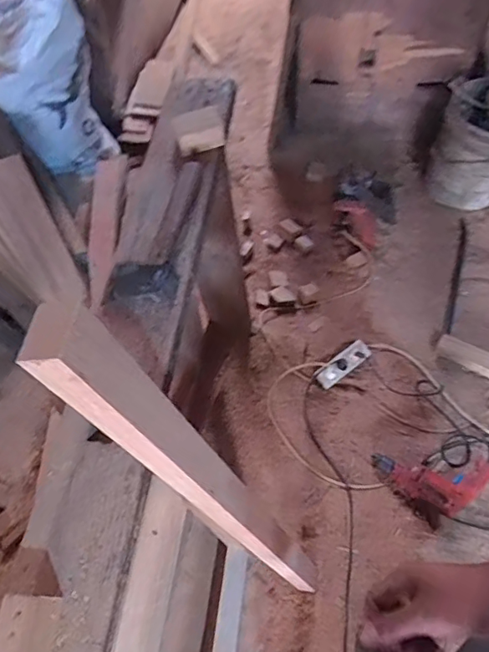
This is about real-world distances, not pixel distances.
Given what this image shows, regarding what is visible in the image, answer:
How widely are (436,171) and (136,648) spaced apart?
66.48 inches

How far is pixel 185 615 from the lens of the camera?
1.177m

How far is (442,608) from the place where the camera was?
1.541 ft

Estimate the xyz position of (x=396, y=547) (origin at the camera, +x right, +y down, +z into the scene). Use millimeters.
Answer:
(381, 558, 1268)

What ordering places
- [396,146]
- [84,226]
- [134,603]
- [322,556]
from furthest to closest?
[396,146]
[84,226]
[322,556]
[134,603]

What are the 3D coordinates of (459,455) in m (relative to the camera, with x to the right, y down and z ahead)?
(0.590, 0.356, 1.406)

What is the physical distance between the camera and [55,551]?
575mm

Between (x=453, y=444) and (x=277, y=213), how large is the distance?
1006 mm

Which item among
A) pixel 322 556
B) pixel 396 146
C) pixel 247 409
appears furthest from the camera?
pixel 396 146

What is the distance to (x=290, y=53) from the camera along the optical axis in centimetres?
179.9

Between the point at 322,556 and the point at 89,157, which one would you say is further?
the point at 89,157

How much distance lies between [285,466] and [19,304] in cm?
84.9

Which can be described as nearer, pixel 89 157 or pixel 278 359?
pixel 278 359

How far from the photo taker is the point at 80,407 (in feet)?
1.415

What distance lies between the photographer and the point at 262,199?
1975mm

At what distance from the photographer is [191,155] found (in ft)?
2.992

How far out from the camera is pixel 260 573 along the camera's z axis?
1.219 m

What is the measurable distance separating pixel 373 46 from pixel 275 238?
676 mm

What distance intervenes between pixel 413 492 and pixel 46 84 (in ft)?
5.057

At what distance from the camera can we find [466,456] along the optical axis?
1.403m

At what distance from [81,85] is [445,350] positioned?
1394 mm

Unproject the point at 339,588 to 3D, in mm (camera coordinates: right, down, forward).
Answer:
(233, 644, 1232)

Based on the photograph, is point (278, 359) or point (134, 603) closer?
point (134, 603)
